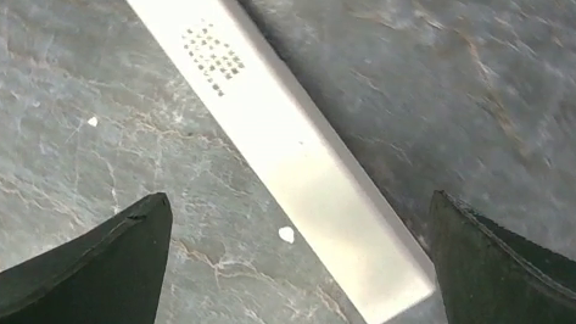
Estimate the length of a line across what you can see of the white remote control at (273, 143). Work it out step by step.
True size ~ 3.2 cm
Opposite edges: (248, 162), (318, 110)
Apparent size = sqrt((318 - 248)**2 + (162 - 110)**2) = 87 px
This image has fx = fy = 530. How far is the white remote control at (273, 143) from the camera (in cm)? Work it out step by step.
Distance from the camera = focal length * true size / apparent size = 530 * 3.2 / 87 = 19.5 cm
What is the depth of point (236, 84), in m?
0.186
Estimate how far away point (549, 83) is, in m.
0.188
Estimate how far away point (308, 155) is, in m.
0.185
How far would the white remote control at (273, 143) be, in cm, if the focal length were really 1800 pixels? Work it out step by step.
Distance from the camera = focal length * true size / apparent size = 1800 * 3.2 / 87 = 66.2 cm
